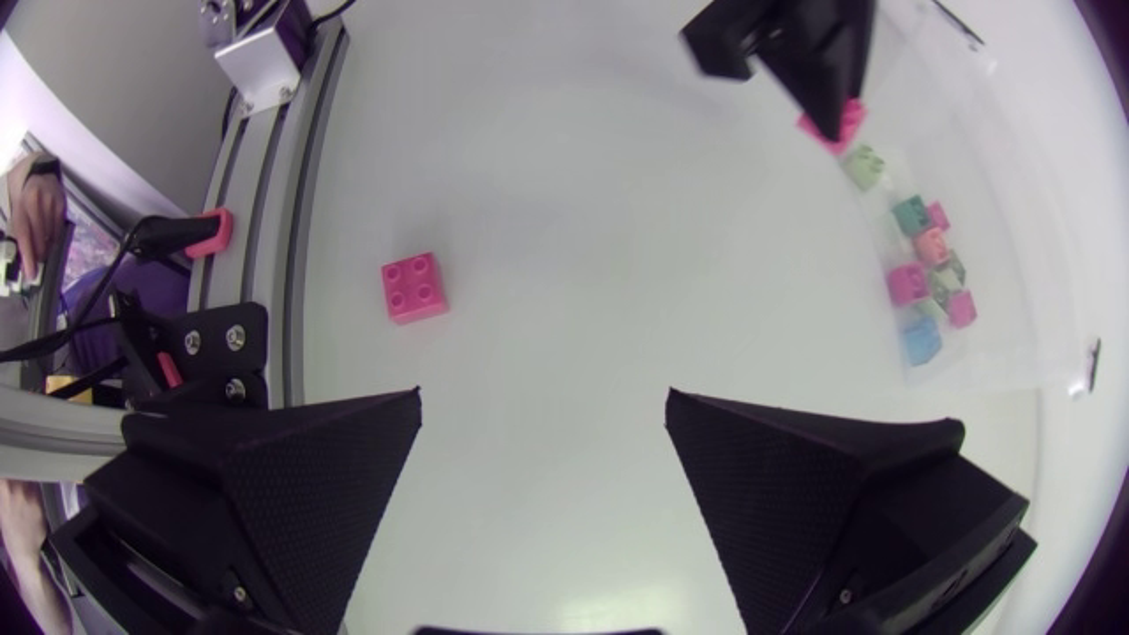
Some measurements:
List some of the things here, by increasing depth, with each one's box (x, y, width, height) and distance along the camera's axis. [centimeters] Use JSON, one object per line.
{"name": "pink toy block", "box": [797, 99, 69, 58], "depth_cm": 14.6}
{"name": "pink toy block", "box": [185, 208, 48, 51], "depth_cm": 18.5}
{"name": "pink toy block", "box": [381, 252, 67, 73], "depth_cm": 21.1}
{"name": "teal toy block", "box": [841, 145, 45, 47], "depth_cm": 25.9}

